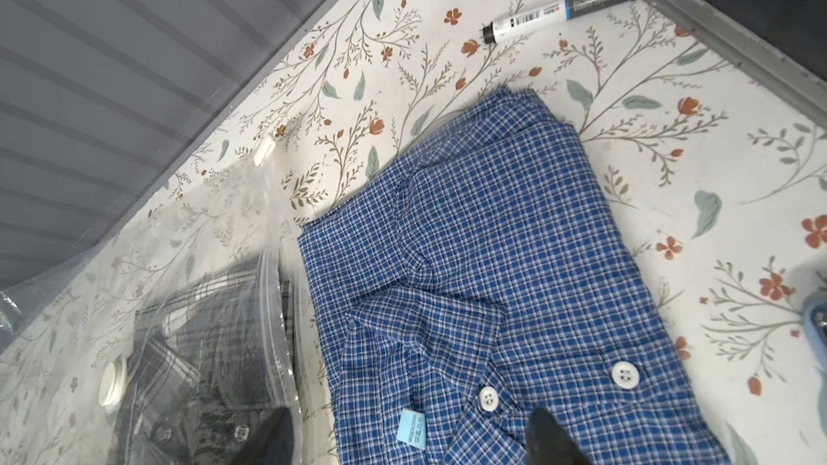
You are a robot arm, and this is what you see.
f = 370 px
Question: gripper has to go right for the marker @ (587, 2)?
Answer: yes

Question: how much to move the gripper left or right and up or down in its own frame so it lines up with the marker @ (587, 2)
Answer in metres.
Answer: right 0.129 m, up 0.100 m

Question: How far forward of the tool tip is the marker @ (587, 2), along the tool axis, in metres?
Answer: 0.264 m

